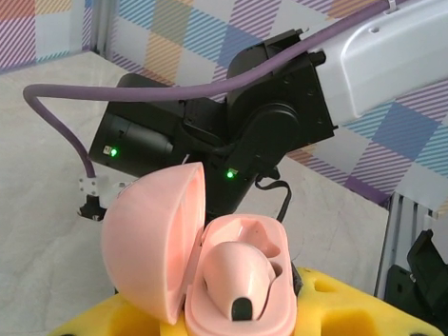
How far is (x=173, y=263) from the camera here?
0.065 meters

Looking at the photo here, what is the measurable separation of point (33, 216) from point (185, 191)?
444 millimetres

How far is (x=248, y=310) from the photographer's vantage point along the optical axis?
0.201 ft

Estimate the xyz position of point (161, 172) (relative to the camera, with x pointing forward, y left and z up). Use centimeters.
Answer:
(7.7, 1.3, -0.1)

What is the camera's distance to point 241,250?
0.068 metres

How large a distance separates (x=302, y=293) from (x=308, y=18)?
2.213 ft

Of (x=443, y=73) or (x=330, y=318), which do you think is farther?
(x=443, y=73)

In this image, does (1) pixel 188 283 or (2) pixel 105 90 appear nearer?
(1) pixel 188 283

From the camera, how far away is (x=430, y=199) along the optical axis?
706mm

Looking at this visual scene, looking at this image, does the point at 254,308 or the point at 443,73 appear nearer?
the point at 254,308

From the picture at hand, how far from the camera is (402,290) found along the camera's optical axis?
50.8 cm

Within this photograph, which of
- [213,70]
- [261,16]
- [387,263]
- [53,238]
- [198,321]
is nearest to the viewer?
[198,321]

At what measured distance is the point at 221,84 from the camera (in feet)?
0.742

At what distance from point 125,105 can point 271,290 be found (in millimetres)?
205

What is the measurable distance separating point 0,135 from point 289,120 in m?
0.482

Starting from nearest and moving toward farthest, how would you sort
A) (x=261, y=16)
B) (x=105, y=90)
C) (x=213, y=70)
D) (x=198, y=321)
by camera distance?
(x=198, y=321) → (x=105, y=90) → (x=261, y=16) → (x=213, y=70)

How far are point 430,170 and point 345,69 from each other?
556 millimetres

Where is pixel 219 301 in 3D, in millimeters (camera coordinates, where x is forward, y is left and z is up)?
(63, 1, -22)

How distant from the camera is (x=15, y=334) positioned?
1.150 feet

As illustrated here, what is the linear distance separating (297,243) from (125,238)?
1.653ft

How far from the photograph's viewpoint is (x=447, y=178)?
2.212ft

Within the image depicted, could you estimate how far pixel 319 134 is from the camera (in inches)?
9.80

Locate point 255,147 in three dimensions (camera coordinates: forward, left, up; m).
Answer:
(0.241, -0.020, 0.014)
